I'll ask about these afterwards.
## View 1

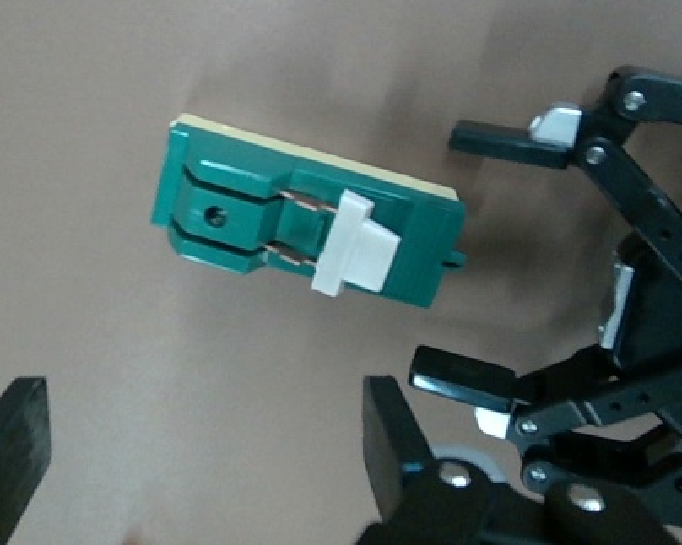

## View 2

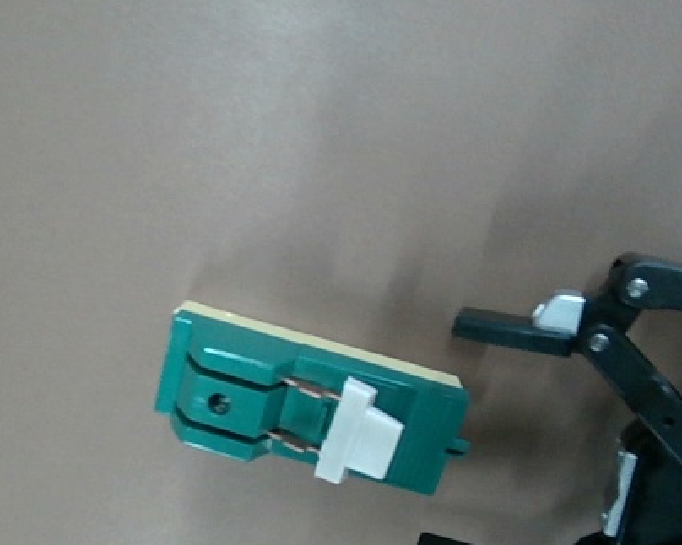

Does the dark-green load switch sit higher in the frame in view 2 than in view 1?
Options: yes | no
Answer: no
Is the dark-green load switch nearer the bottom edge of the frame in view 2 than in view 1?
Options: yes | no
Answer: yes
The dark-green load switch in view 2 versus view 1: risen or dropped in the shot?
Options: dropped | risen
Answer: dropped
